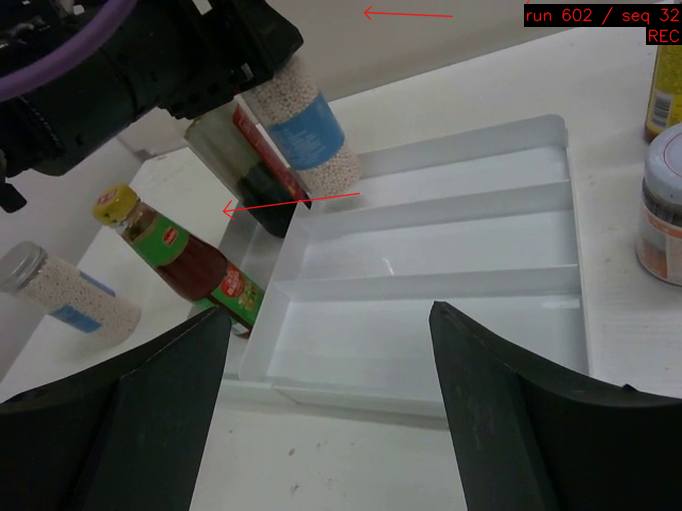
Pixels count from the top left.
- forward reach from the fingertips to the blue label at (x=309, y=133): 22.3 cm
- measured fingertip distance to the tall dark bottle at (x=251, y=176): 30.1 cm
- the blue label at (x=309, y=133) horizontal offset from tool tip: Left: 2.1 cm
